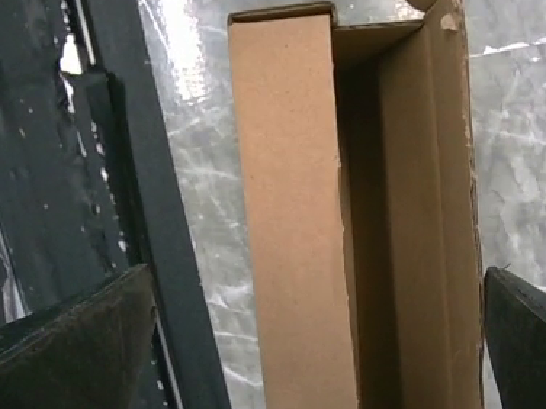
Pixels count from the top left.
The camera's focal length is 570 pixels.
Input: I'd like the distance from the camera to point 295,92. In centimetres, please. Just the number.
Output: 16.2
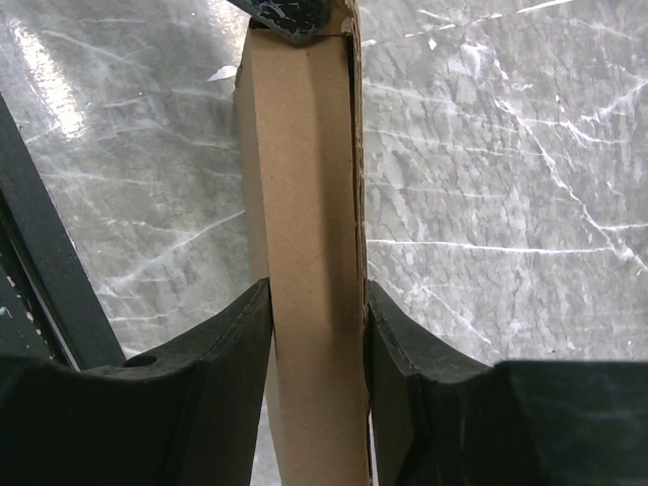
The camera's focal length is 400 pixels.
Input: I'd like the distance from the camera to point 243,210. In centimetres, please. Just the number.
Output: 25.4
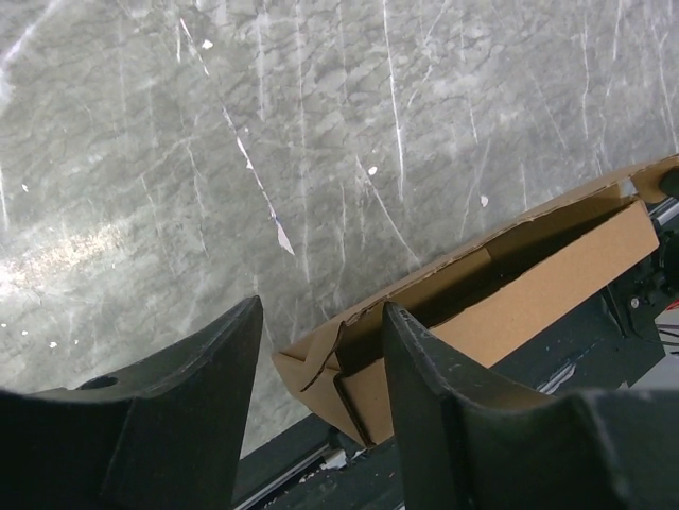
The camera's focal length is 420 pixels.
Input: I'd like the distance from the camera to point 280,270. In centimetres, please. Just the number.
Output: 28.4
